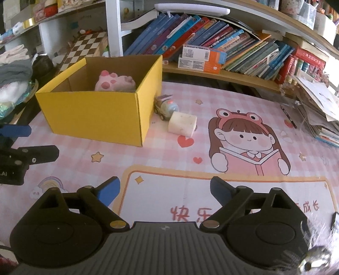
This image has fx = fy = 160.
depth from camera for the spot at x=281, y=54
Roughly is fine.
0.41 m.
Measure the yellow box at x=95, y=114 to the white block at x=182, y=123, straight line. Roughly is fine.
0.17 m.
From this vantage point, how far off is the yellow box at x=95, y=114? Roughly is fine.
0.26 m.
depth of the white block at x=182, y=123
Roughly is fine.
0.32 m.
